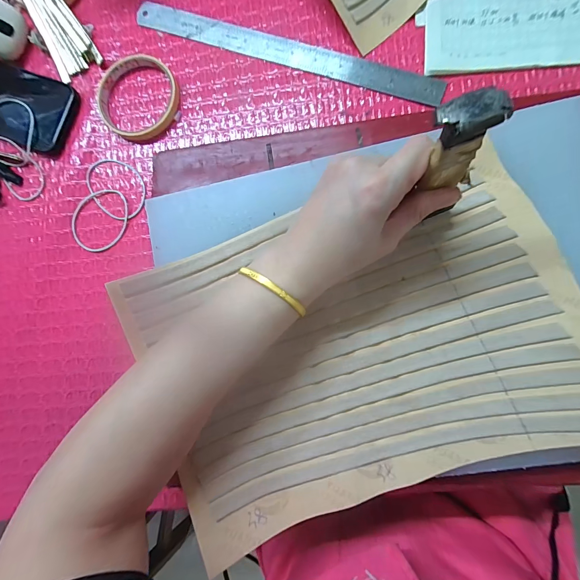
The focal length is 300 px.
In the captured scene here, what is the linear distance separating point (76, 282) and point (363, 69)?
0.355 metres

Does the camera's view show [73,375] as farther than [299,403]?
Yes

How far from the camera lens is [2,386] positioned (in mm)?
326

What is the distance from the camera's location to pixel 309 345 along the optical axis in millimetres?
237

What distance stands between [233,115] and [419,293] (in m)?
0.245

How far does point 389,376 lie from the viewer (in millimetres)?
229

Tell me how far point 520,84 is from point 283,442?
0.369 metres

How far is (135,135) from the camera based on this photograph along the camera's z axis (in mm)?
313

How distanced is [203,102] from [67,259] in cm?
21.4

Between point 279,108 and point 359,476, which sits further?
point 279,108

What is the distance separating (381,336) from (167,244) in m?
0.193

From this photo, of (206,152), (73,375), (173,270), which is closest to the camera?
(173,270)

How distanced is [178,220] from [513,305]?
0.265m

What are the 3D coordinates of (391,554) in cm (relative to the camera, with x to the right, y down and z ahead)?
(8.5, 22.2, 25.5)

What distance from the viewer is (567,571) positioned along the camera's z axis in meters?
0.334

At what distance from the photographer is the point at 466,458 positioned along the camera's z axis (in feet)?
0.725

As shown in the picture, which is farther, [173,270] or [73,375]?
[73,375]

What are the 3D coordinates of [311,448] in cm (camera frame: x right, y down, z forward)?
(1.7, 12.4, 23.7)

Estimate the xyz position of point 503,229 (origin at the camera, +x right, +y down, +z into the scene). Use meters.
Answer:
(0.152, -0.043, 0.216)

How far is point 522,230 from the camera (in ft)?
0.690

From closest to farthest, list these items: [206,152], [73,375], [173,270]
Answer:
[173,270], [206,152], [73,375]

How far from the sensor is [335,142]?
266mm

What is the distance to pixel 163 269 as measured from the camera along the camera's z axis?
9.48 inches
